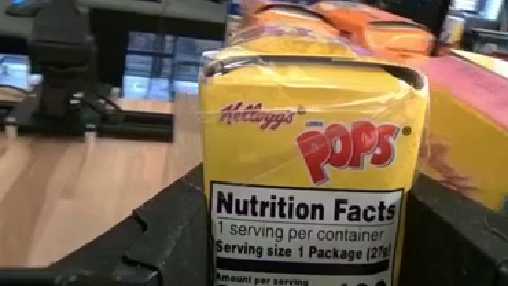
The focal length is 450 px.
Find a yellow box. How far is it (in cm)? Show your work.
Location: (315, 110)
Endpoints: (206, 185), (411, 185)
Size in pixels = 411 − 206 = 205 px
Physical size ≈ 3.8 cm
Depth = focal length × physical size ÷ size in pixels = 450 × 3.8 ÷ 205 = 8.3 cm
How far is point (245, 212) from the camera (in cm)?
8.2
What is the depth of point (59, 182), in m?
0.537
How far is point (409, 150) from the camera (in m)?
0.081
